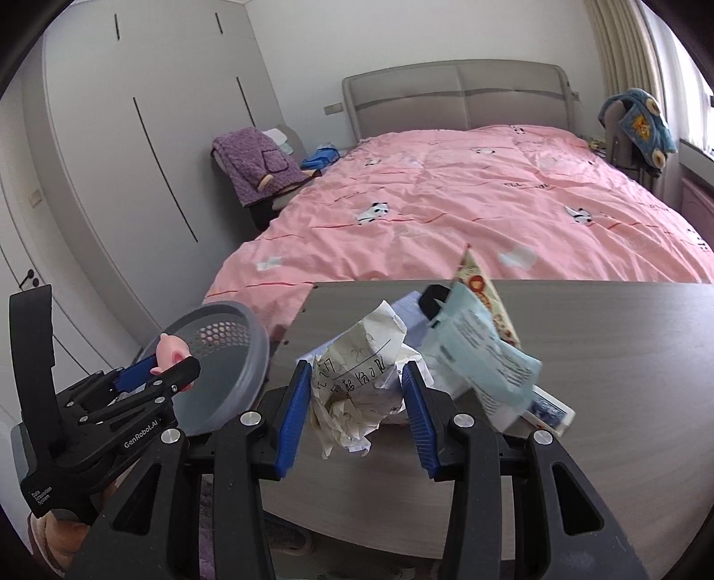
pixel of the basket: (x=223, y=357)
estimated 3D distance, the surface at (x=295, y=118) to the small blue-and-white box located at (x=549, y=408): 277.2 cm
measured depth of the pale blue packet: 18.5 cm
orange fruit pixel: can't see any orange fruit
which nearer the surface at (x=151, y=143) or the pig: the pig
